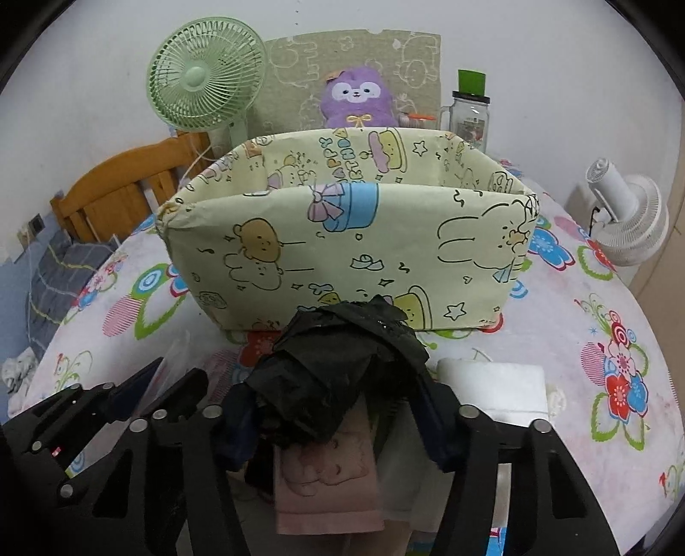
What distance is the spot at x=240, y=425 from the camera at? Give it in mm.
72 mm or so.

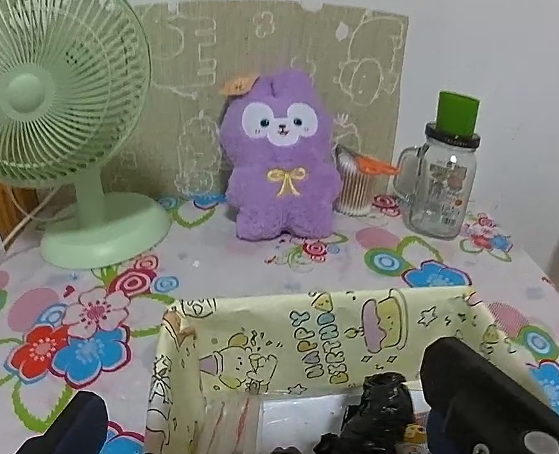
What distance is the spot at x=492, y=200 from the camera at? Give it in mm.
640 mm or so.

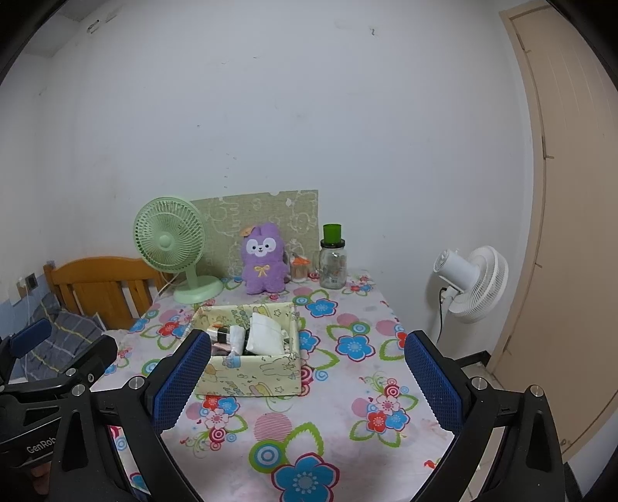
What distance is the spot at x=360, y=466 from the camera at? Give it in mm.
222 mm or so.

